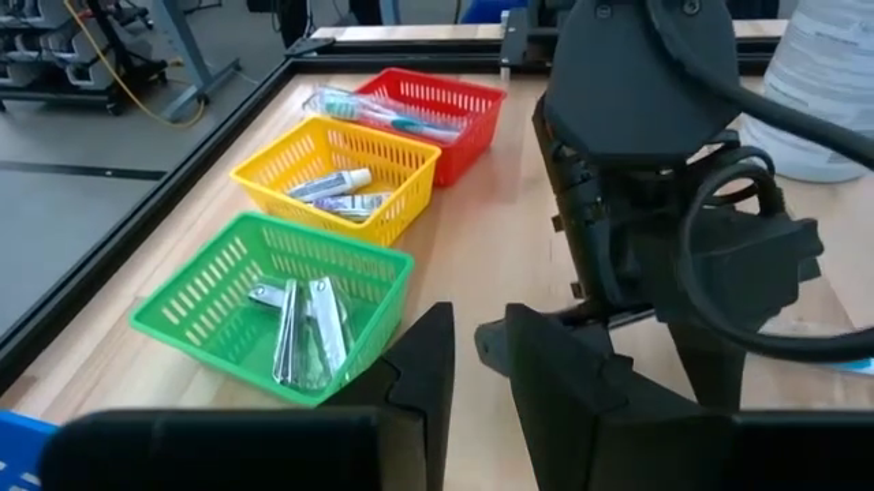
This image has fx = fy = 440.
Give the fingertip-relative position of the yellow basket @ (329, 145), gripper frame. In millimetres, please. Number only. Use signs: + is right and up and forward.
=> (-123, 2, 357)
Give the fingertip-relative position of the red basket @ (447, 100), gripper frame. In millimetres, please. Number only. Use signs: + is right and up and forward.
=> (-5, 44, 412)
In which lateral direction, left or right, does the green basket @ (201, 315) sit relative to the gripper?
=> left
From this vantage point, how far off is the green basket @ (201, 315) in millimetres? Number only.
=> 315
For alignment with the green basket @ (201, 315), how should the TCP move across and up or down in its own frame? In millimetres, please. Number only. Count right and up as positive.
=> (-182, -97)
